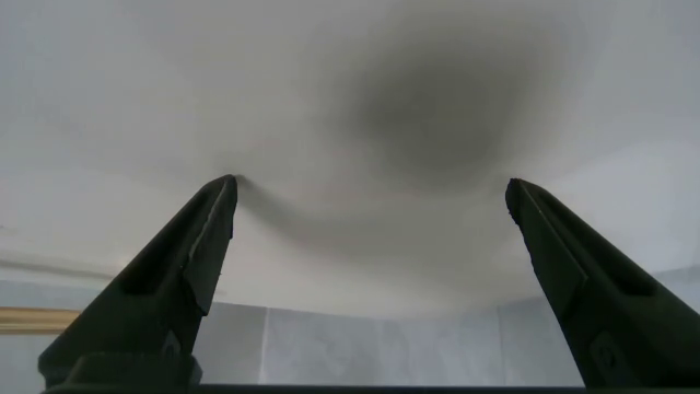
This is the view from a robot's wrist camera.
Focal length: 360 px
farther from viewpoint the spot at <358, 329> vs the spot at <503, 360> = the spot at <358, 329>
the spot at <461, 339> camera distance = 63.8cm
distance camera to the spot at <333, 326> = 79.4cm
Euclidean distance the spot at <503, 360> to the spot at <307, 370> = 42.0cm
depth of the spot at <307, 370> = 79.4cm
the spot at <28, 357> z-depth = 51.3cm
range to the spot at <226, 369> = 75.9cm
